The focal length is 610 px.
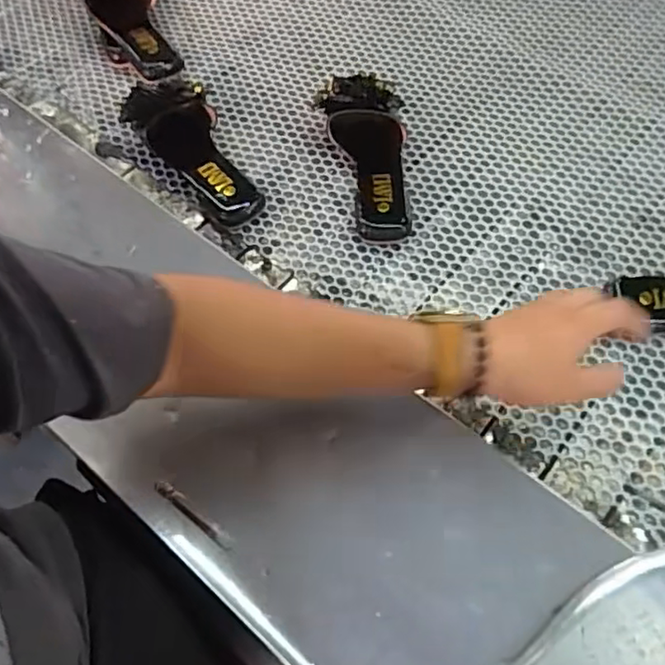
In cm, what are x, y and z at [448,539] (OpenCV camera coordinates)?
(9.6, 17.1, 50.5)

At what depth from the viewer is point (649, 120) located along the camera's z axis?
2.565 feet

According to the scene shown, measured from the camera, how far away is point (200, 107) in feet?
2.416

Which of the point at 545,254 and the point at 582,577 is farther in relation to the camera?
the point at 545,254

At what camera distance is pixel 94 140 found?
779 millimetres

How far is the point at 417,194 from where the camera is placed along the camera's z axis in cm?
73.6

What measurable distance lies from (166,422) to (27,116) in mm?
461

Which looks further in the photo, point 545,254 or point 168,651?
point 545,254

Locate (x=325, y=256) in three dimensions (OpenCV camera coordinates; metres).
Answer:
(-0.008, -0.086, 0.688)

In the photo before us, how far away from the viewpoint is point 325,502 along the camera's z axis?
0.536 m

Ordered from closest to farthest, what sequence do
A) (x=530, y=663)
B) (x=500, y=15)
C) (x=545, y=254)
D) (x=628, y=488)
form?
1. (x=530, y=663)
2. (x=628, y=488)
3. (x=545, y=254)
4. (x=500, y=15)

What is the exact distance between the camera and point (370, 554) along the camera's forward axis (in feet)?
1.680

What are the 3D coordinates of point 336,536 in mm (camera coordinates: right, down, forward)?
(3, 174, 522)

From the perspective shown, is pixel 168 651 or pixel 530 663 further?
pixel 168 651

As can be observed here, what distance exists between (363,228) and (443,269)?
101 millimetres

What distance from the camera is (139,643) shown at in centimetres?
58.6

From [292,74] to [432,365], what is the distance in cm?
55.5

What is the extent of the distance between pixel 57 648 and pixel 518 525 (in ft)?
1.225

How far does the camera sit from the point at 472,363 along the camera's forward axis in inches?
18.03

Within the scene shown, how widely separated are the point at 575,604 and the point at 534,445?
0.153 m

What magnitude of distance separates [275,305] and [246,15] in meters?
0.652

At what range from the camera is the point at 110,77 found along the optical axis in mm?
837

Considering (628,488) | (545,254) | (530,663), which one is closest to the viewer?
(530,663)
